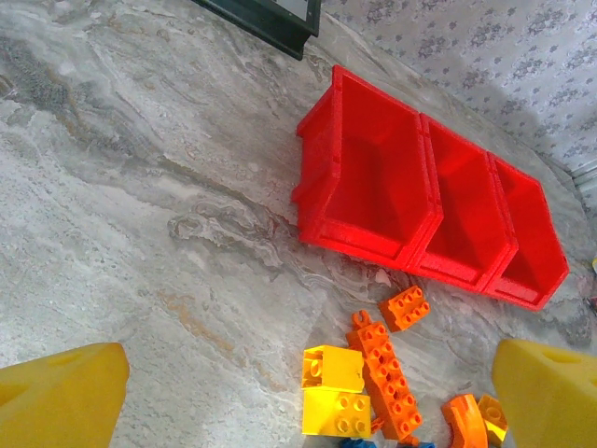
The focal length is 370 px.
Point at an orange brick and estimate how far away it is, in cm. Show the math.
Location: (403, 310)
Edges: (398, 294), (412, 324)
Apparent span = sqrt((412 - 398)^2 + (324 - 294)^2) = 33 px
True span ≈ 3.1 cm
Depth = focal length * true span / apparent span = 370 * 3.1 / 33 = 34.8 cm
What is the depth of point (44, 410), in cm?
6.6
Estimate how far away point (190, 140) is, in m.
0.339
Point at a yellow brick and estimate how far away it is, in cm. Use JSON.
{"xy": [332, 413], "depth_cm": 28.3}
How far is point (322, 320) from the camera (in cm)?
33.4
